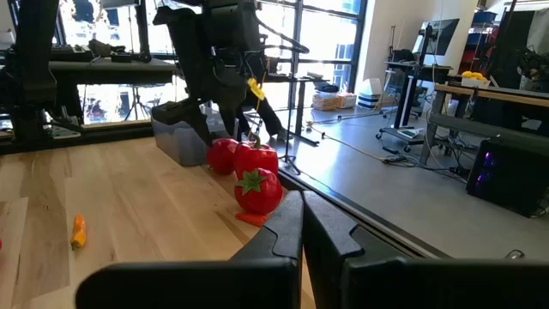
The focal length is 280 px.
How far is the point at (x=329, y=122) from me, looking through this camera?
4.40 m
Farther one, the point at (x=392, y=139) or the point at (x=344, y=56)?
The point at (x=344, y=56)
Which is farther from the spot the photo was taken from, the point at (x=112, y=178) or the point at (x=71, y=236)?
The point at (x=112, y=178)
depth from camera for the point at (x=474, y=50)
3.51 m
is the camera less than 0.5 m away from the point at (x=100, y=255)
Yes
